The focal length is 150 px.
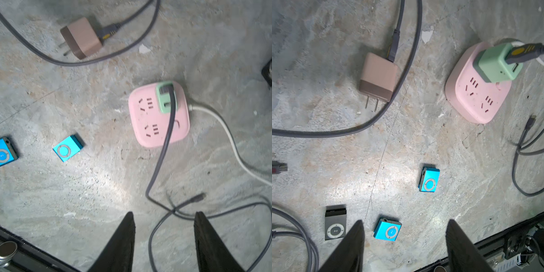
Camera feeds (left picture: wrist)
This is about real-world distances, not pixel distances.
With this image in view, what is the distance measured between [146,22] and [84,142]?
22.9cm

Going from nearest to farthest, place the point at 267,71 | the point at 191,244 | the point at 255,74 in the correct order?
the point at 267,71 → the point at 255,74 → the point at 191,244

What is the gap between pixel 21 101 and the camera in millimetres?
294

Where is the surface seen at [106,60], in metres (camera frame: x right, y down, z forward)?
(-0.050, -0.123, 0.279)

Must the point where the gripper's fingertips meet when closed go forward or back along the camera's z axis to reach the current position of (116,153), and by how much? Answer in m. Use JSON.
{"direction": "forward", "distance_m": 0.205}

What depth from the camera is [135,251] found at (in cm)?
32.2

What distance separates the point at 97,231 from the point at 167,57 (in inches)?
13.34

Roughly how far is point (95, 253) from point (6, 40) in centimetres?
38.5

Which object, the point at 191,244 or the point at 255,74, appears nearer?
the point at 255,74

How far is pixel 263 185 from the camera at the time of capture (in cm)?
29.4

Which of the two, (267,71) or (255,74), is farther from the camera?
(255,74)

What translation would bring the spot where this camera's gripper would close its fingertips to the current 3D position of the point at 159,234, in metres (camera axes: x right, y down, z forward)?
(0.034, 0.141, 0.221)

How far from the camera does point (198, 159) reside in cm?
29.4

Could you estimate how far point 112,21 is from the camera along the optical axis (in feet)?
0.895

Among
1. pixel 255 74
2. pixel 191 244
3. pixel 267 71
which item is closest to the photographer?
pixel 267 71

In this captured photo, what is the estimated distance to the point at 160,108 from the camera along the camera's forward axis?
24.7cm

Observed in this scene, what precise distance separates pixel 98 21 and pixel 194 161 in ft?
0.965

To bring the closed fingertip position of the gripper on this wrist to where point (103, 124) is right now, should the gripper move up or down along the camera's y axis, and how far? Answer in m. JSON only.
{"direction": "up", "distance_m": 0.069}

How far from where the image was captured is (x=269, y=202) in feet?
0.979

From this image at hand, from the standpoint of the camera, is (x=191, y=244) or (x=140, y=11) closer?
(x=140, y=11)

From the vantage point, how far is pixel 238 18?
25.9 cm

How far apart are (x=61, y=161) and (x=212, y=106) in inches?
11.79

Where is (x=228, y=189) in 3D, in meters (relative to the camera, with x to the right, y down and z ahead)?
(0.199, 0.106, 0.298)

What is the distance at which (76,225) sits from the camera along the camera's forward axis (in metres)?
0.318

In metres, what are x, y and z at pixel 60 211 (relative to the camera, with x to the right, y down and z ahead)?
(-0.137, 0.132, 0.316)

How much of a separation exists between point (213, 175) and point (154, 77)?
218mm

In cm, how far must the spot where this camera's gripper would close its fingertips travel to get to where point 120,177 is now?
21.6
